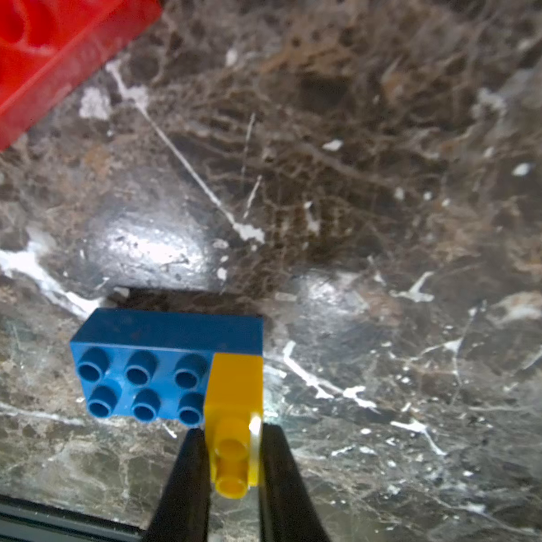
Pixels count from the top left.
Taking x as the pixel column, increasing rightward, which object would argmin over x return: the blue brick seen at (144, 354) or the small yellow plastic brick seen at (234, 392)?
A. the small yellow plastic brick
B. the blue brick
B.
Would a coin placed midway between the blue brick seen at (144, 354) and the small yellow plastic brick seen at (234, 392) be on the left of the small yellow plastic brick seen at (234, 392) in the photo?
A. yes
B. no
A.
